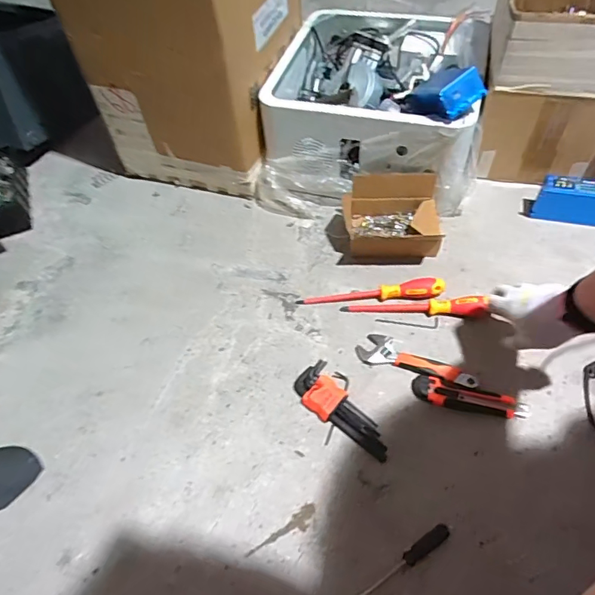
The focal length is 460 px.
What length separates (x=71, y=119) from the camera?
109.3 cm

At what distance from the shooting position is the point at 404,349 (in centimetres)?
73.8

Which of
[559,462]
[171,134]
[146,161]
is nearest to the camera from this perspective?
[559,462]

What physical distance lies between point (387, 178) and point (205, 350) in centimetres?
45.3

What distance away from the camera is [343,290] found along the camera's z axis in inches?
32.27

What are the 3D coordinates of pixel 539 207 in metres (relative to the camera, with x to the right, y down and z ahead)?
(0.456, -0.169, 0.859)

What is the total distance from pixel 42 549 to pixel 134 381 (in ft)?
0.822

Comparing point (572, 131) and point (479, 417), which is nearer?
point (479, 417)

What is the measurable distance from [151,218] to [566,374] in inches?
31.62

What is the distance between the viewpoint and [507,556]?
0.563 meters

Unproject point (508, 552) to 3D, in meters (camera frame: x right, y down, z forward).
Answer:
(0.262, 0.317, 0.566)

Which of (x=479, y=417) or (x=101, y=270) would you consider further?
(x=101, y=270)

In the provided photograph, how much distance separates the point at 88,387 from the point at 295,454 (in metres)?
0.356

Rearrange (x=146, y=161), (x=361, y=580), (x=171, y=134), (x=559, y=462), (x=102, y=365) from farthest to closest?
(x=146, y=161) > (x=171, y=134) > (x=102, y=365) > (x=559, y=462) > (x=361, y=580)

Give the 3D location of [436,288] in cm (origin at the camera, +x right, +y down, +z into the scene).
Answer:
(23.8, -1.5, 77.8)

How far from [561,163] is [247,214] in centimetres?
62.6

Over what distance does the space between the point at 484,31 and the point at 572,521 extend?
2.792ft

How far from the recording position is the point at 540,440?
0.637m

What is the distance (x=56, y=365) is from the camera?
76.4cm

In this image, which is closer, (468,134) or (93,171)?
(468,134)

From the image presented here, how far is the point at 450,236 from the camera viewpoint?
87.0 centimetres

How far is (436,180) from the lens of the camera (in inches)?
33.34

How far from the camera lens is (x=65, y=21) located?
0.740 metres
